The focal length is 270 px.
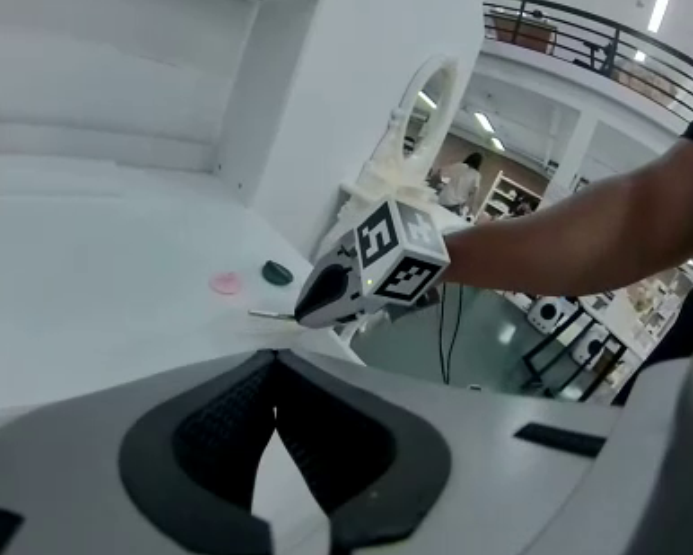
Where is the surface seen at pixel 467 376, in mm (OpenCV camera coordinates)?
(952, 777, 2155)

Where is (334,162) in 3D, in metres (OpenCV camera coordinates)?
(-0.036, -0.502, 1.134)

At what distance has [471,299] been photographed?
3412 mm

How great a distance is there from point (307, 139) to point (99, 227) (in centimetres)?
80.5

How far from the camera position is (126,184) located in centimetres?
42.6

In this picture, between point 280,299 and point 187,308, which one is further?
point 280,299

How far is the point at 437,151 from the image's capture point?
1.870m

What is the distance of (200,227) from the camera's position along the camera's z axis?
44.9 centimetres

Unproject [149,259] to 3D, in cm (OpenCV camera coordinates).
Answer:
(-27.8, -1.5, 32.4)

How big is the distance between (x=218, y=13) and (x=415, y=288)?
0.748 meters

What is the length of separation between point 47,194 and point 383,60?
1.246 m

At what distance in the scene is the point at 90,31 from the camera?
0.243 meters

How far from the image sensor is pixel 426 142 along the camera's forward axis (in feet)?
5.681

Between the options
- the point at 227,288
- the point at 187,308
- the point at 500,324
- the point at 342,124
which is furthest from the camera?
the point at 500,324

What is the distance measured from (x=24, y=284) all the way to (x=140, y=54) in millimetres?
561

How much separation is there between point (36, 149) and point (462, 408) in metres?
0.776

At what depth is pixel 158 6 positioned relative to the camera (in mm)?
309

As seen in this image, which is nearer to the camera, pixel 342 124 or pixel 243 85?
pixel 243 85

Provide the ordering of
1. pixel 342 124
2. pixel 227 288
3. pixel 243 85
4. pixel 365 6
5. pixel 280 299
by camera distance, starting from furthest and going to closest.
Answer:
pixel 342 124
pixel 365 6
pixel 243 85
pixel 280 299
pixel 227 288

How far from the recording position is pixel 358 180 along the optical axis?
1.363m

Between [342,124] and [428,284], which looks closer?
[428,284]

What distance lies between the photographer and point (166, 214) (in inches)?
16.71
